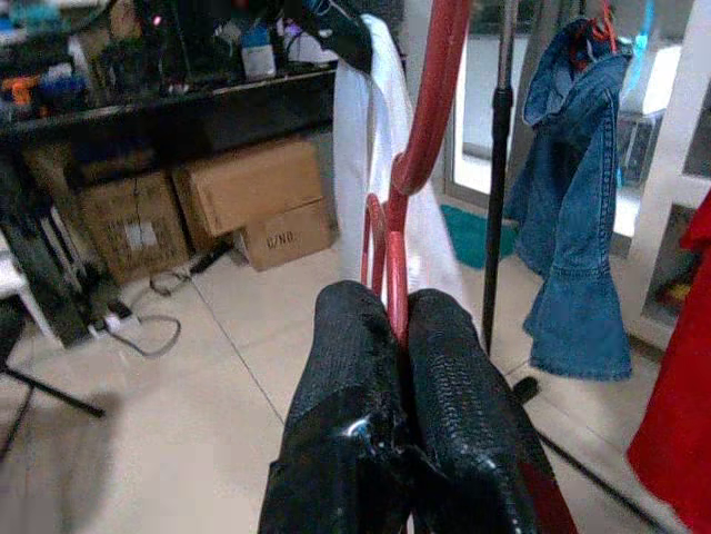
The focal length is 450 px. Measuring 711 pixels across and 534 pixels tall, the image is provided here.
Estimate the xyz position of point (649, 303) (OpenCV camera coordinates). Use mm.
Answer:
(706, 104, 1060)

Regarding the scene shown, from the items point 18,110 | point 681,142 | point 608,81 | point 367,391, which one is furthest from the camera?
point 18,110

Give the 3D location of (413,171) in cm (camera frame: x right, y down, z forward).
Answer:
(1.1, -1.7, 8.4)

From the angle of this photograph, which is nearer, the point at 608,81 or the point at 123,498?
the point at 608,81

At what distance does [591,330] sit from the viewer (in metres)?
0.500

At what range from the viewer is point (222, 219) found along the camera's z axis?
147.1 cm

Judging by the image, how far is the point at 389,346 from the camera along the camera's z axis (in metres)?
0.070

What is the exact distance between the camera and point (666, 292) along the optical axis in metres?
1.075

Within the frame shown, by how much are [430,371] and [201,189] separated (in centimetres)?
145.9

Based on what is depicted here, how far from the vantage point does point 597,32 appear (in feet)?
1.822

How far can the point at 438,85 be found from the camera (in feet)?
0.228

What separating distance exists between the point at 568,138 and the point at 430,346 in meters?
0.537

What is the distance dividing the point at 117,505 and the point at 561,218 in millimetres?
953

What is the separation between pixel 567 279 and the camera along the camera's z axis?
0.517 m

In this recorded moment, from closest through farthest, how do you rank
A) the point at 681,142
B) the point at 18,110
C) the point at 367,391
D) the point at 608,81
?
the point at 367,391, the point at 608,81, the point at 681,142, the point at 18,110

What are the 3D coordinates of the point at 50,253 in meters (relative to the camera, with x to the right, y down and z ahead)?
(-0.929, -0.020, 1.362)

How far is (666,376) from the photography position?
594 mm

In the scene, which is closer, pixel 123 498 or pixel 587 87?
pixel 587 87

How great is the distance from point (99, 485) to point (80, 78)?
46.55 inches

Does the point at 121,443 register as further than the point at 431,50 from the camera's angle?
Yes

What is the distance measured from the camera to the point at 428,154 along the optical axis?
0.080m

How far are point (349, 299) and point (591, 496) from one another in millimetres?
953

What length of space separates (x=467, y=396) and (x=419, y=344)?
0.59 inches
